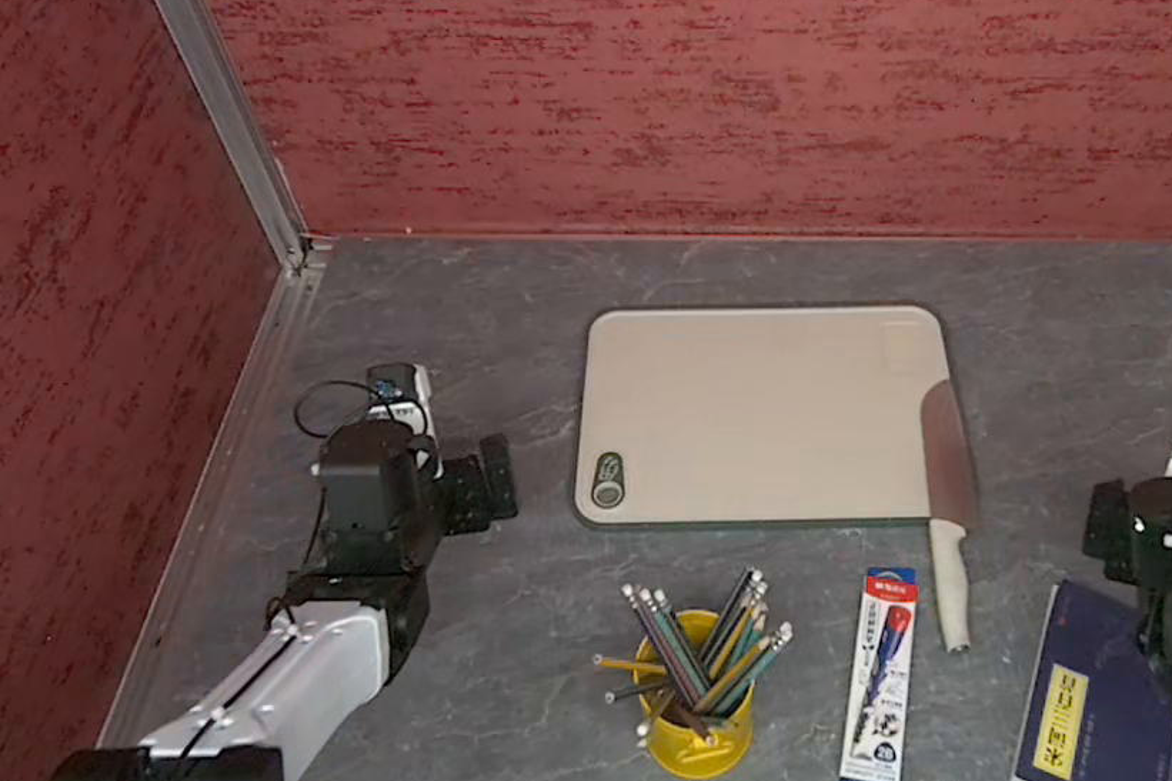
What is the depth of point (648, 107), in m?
1.124
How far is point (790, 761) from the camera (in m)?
0.858
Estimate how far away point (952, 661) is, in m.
0.908
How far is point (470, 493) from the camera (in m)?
0.822
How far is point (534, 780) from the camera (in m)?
0.847
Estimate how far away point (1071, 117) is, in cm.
113.1
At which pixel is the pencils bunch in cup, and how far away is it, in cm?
(697, 691), 81.6 cm
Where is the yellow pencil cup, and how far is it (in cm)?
(677, 743), 76.9 cm
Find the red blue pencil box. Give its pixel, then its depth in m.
(884, 638), 0.907 m
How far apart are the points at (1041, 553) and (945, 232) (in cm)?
44.2
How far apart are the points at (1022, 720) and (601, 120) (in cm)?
73.3
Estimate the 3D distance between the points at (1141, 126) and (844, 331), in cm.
39.9
